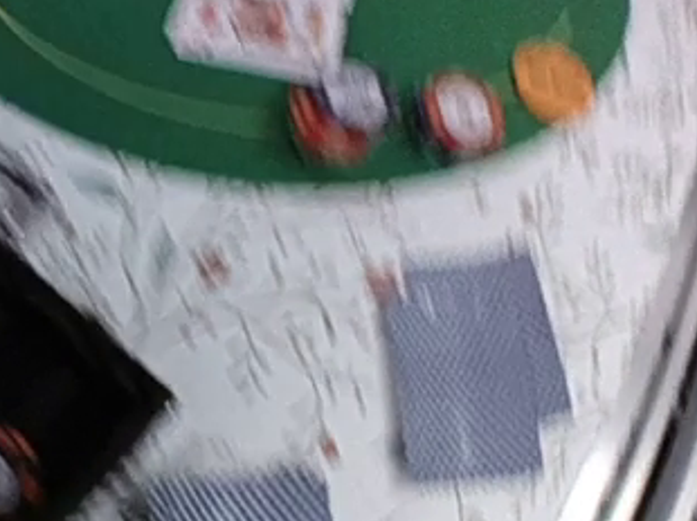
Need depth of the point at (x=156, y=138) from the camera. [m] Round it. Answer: Approx. 0.34 m.
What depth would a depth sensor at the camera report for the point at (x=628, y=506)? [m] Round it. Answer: Approx. 0.32 m.
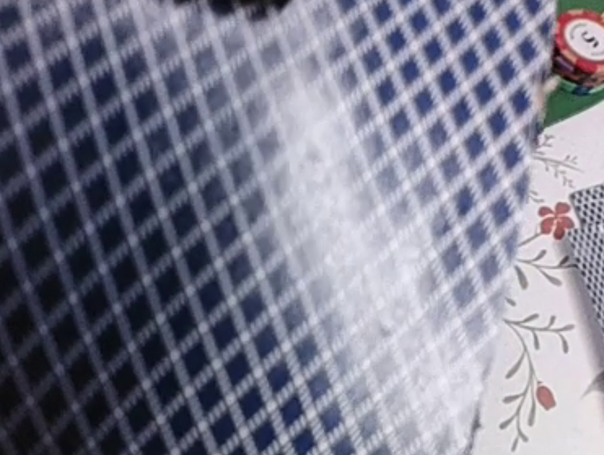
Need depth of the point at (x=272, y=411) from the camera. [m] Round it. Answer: Approx. 0.05 m.
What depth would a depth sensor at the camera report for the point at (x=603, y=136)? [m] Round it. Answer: Approx. 0.24 m.
